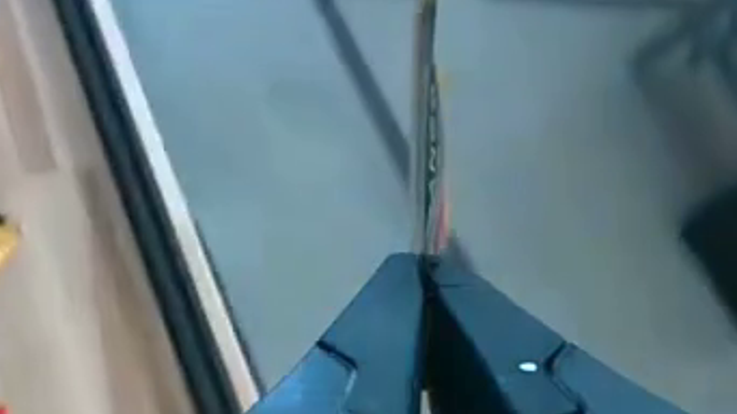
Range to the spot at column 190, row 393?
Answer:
Approx. 42.3 cm.
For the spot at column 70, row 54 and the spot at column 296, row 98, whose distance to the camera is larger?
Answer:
The spot at column 296, row 98.
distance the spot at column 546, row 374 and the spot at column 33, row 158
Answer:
Approx. 43.3 cm.
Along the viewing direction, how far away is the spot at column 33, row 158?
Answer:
Approx. 43.6 cm.
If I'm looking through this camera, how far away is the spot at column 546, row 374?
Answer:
Approx. 7.0 cm.
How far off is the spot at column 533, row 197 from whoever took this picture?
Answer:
Approx. 208.9 cm.
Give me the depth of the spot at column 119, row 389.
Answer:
Approx. 40.3 cm.
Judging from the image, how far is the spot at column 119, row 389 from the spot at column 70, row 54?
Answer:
Approx. 23.4 cm.
